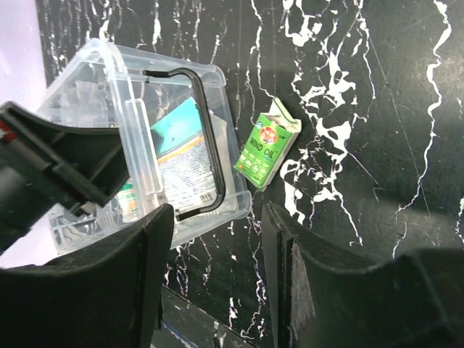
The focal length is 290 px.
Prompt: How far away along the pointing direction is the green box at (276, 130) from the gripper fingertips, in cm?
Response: It's 9.0 centimeters.

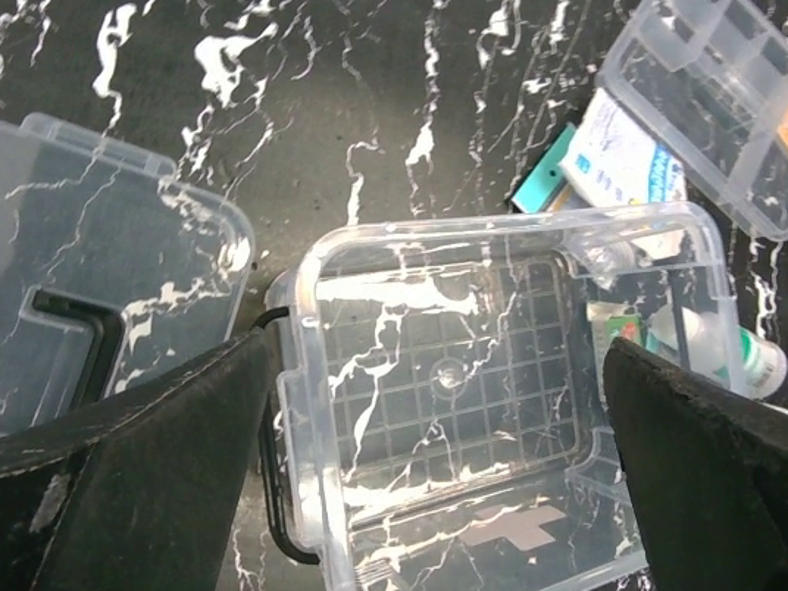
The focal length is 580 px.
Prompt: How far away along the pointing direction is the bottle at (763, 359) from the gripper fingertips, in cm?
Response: It's 13.6 centimeters.

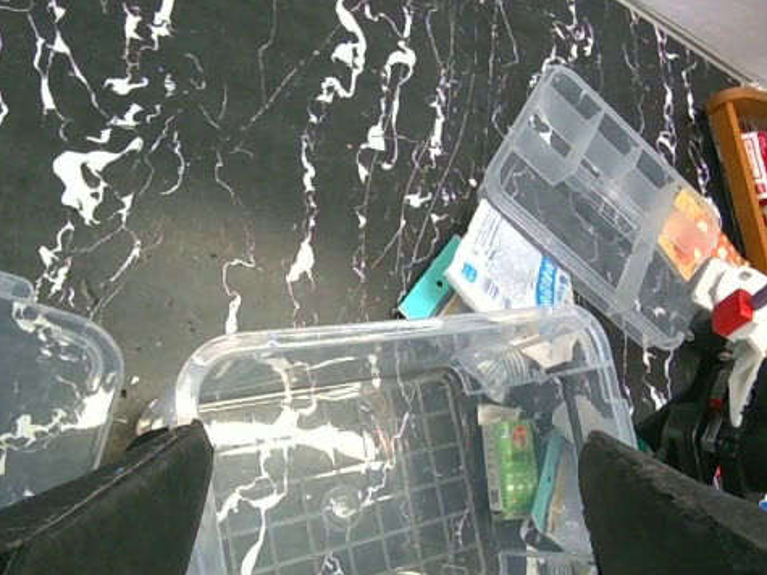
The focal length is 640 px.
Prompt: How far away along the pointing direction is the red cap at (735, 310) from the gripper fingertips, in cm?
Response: It's 13.6 centimeters.

